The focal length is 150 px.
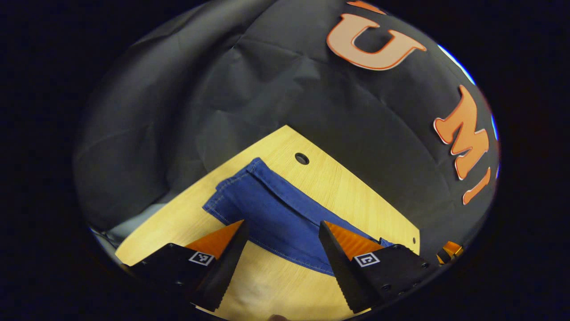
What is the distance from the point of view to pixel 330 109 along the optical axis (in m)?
0.463

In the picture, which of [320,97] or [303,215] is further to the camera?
[320,97]

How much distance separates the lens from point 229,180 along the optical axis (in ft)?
0.917

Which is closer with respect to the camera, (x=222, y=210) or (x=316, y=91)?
(x=222, y=210)

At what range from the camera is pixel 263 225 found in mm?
245

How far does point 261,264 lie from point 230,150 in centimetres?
61.6

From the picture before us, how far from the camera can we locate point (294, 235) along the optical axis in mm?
259

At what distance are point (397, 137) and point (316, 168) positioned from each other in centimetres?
33.2

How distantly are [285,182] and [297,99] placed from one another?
361 mm

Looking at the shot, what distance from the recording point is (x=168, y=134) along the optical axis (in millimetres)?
425

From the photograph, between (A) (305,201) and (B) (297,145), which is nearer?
(A) (305,201)

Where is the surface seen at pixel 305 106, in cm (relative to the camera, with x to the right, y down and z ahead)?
(7.8, -24.9, 49.9)

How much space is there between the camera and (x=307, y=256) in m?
0.227

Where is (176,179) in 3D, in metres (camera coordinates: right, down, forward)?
(-0.612, 0.093, 0.627)

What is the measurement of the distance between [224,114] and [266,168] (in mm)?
398

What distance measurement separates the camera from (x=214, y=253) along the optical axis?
0.245ft

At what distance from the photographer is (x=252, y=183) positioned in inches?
11.97
